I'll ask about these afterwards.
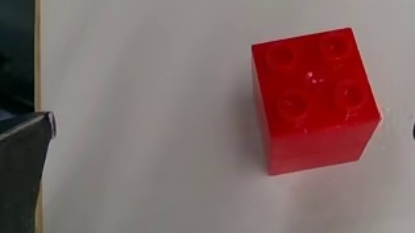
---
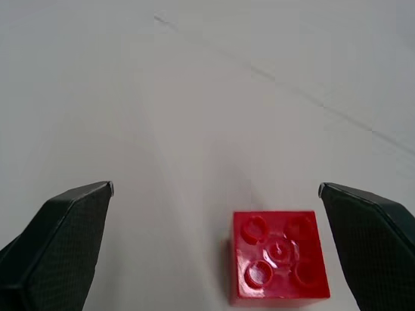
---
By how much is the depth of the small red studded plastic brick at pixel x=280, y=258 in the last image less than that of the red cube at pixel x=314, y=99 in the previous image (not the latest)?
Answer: 3.5 centimetres
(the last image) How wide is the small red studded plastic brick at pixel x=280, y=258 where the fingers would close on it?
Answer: 3.2 centimetres
